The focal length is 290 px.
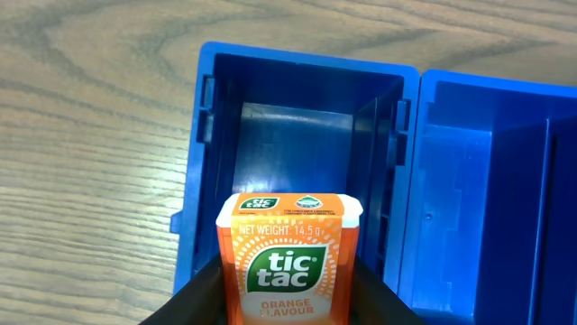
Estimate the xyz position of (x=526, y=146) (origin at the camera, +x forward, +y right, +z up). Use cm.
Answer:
(17.6, 14.8, 1.0)

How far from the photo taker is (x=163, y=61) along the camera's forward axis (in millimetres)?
215

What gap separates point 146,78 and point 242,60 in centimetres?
11.5

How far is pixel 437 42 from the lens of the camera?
21.6 centimetres

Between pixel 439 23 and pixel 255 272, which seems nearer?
pixel 255 272

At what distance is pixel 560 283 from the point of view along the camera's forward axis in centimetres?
14.7

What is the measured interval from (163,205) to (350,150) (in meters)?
0.141

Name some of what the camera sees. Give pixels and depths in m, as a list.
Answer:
- orange candy box (288,262): 0.075 m

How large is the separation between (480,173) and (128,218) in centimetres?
25.7

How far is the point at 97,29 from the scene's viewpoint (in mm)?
216

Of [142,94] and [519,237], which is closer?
[519,237]

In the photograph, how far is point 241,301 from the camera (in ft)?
0.262

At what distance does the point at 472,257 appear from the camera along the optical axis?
0.208 m

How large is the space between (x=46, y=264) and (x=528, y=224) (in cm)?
31.9

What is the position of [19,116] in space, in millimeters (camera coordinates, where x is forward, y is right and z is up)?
(214, -194, 34)

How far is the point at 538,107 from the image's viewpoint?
0.481 ft

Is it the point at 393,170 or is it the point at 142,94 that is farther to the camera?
the point at 142,94

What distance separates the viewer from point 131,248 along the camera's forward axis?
211 mm
